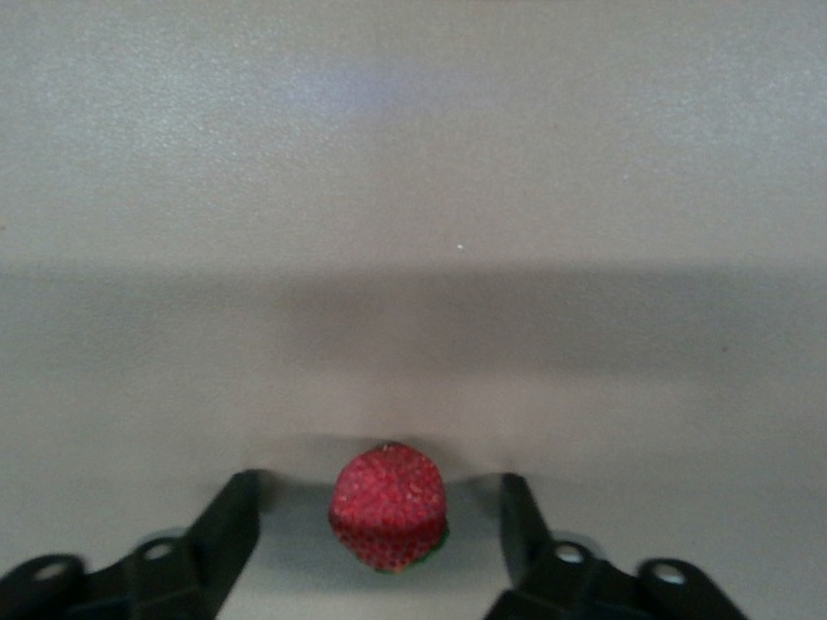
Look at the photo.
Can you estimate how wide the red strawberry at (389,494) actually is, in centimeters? 3.2
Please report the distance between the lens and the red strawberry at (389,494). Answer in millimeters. 134
